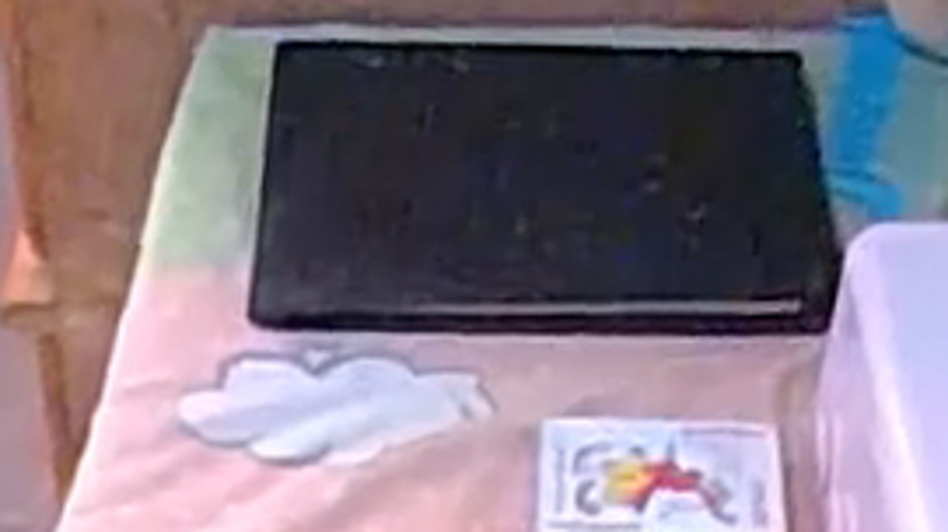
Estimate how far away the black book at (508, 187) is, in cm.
100.5
